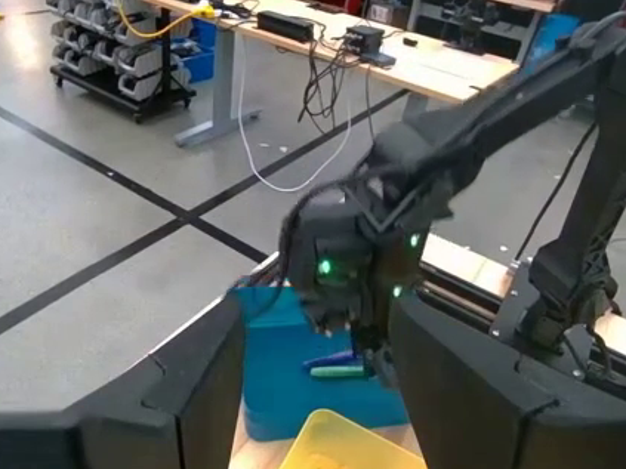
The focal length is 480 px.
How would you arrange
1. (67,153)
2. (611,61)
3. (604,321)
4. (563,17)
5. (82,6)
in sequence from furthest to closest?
(563,17) → (82,6) → (67,153) → (604,321) → (611,61)

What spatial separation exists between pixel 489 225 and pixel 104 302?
1970mm

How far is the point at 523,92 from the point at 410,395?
376 millimetres

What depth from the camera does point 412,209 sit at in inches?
15.26

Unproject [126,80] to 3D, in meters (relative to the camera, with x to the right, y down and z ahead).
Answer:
(-1.185, -0.977, 2.956)

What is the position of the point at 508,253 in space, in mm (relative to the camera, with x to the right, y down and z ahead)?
(966, 96, 2454)

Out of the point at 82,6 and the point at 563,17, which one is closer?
the point at 82,6

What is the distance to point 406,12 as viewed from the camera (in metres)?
4.60

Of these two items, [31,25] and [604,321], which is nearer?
[604,321]

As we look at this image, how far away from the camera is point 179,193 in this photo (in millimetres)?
2469

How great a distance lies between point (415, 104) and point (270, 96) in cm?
163.1

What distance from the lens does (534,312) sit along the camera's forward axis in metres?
0.68

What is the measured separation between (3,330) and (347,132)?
239.6 cm

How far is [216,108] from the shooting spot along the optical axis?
3.03 metres

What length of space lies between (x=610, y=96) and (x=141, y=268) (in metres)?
1.82

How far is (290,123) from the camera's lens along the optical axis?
3.33 metres

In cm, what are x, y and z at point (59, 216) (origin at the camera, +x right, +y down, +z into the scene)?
(-118.4, -8.3, 214.9)

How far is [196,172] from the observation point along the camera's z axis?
2.66m

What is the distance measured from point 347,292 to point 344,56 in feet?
5.74

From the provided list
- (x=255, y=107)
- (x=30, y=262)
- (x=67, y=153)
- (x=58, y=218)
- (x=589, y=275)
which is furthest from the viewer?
(x=255, y=107)

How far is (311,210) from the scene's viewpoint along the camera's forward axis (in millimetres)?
392

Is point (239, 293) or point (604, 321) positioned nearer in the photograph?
point (239, 293)

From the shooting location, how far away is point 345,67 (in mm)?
1976
